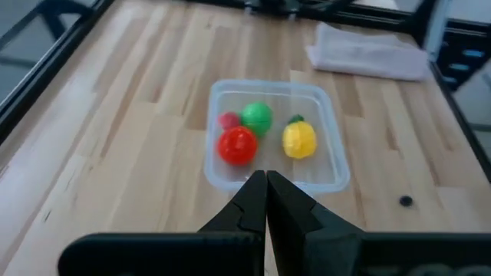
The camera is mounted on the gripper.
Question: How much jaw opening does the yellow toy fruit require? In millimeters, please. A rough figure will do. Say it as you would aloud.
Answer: forty-eight millimetres

